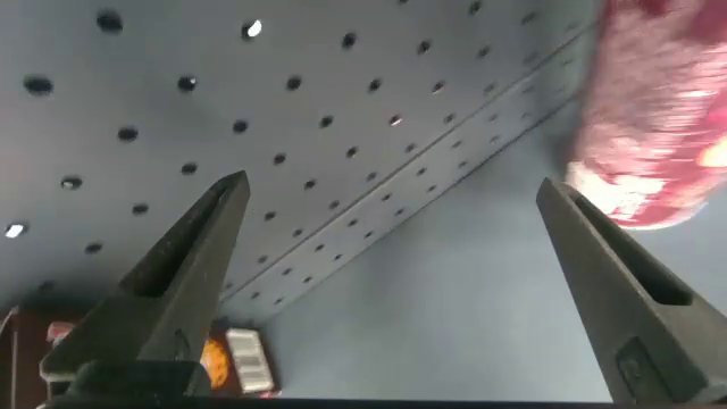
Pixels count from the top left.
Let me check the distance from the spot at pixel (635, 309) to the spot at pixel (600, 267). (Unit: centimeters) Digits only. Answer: 1.5
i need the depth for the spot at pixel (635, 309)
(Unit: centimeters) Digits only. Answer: 8.2
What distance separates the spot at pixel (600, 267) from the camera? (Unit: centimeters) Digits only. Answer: 9.4
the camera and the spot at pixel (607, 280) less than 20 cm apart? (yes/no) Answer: Yes
